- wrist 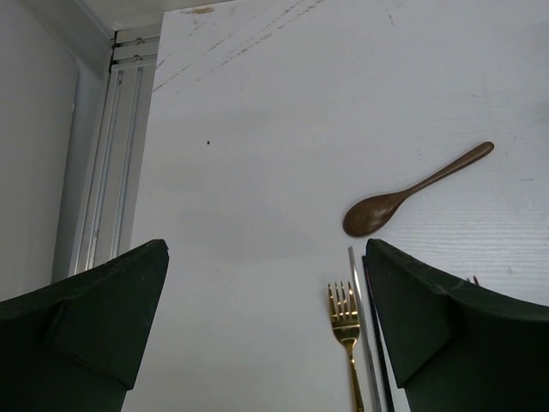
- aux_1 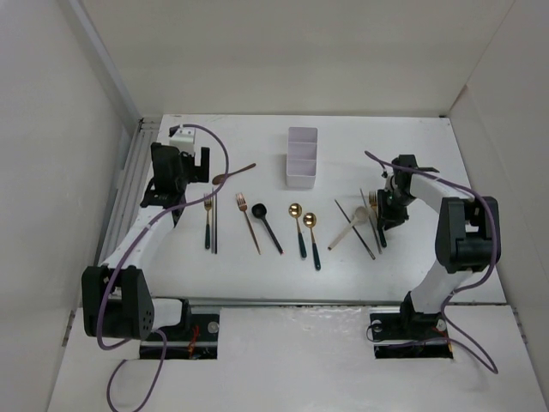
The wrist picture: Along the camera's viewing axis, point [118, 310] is 0.104 m out.
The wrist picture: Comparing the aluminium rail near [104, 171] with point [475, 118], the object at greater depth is the aluminium rail near [104, 171].
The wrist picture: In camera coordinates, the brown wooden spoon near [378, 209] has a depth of 0.314 m.
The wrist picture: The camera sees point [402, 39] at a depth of 0.375 m.
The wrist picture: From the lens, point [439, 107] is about 0.344 m away.
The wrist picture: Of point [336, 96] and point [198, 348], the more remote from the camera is point [336, 96].
